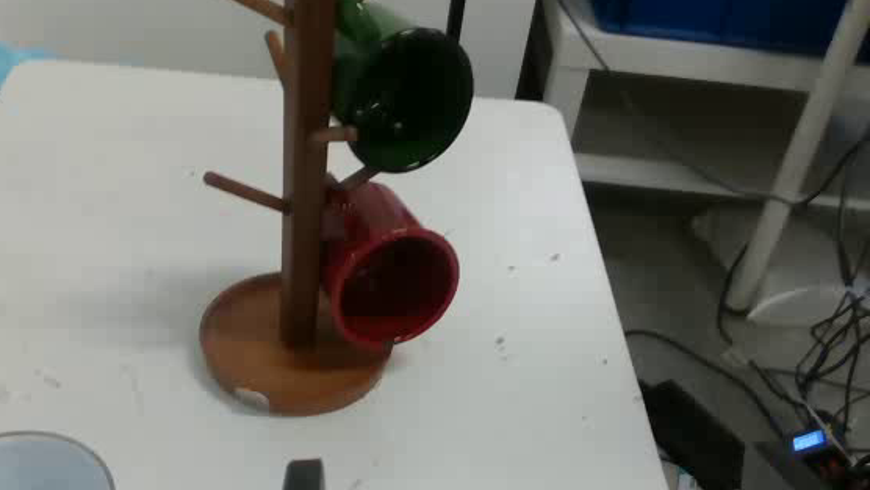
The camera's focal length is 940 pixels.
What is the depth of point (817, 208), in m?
1.732
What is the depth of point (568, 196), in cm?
93.2
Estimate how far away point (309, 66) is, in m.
0.560
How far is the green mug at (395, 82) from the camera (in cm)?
61.5
